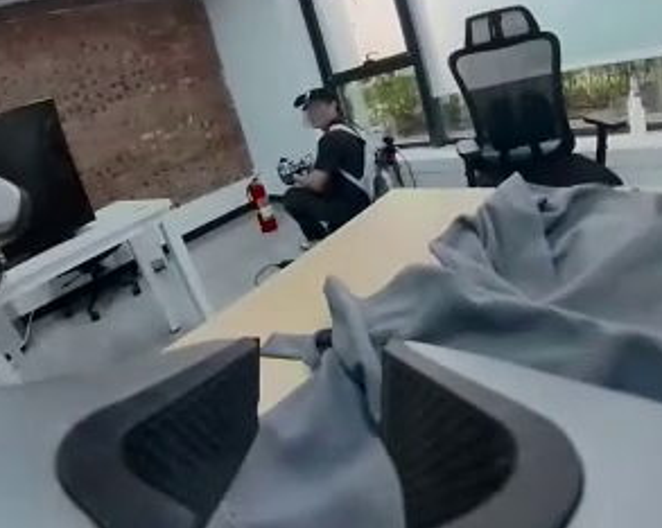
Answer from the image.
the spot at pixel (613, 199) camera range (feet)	1.0
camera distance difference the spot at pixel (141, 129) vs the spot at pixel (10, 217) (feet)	8.1
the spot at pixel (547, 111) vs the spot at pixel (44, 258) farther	spot at pixel (547, 111)
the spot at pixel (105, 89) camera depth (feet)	7.5
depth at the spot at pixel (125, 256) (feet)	8.7
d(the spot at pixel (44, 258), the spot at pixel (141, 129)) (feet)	7.1
